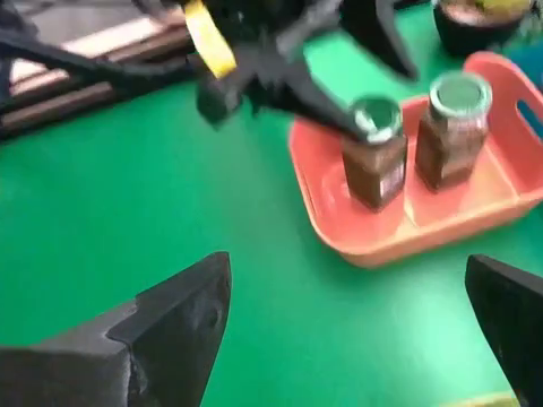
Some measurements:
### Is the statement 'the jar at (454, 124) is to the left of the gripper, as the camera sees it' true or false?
false

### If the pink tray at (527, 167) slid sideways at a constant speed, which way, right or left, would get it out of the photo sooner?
right

